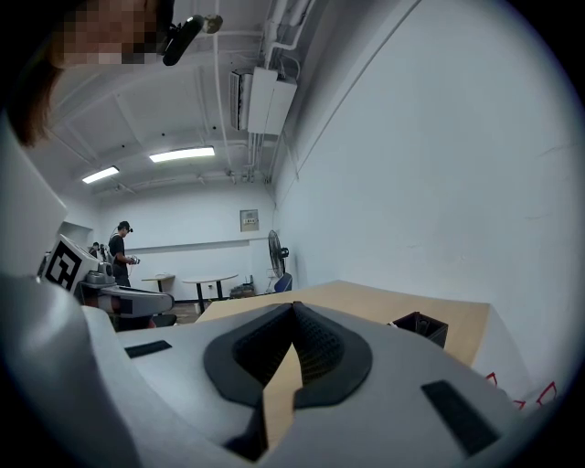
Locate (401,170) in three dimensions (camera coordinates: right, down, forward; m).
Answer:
(0.520, -0.309, 0.531)

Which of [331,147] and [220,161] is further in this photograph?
[220,161]

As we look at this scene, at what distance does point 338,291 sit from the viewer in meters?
0.821

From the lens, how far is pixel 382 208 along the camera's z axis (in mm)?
676

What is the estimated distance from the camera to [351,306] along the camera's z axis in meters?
0.561

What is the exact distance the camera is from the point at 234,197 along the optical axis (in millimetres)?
3339

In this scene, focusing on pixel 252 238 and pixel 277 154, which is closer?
pixel 277 154

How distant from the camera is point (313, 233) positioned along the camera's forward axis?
1.532 m

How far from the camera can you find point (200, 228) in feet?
9.817

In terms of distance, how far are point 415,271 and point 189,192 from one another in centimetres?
429.1

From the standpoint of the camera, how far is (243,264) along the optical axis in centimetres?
320.6

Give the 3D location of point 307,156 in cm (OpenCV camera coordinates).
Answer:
(16.8, -93.6, 152.8)

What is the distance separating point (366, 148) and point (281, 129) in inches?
63.47

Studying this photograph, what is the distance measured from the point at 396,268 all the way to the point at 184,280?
2.625m

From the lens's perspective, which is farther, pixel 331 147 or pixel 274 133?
pixel 274 133

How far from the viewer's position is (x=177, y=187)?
2.921 meters

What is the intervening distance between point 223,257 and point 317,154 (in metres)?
2.962
